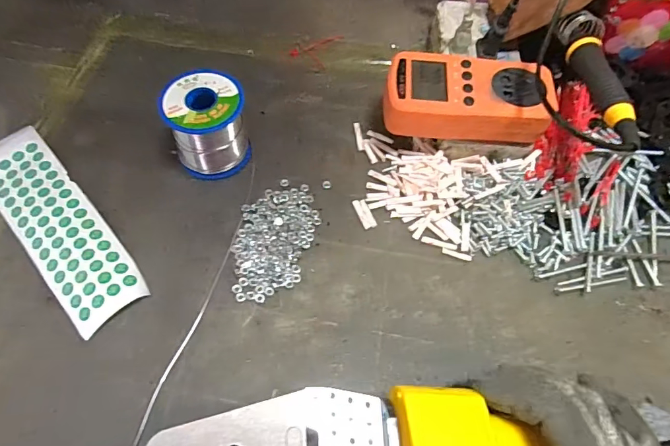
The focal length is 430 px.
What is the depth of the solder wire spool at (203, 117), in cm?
36.6
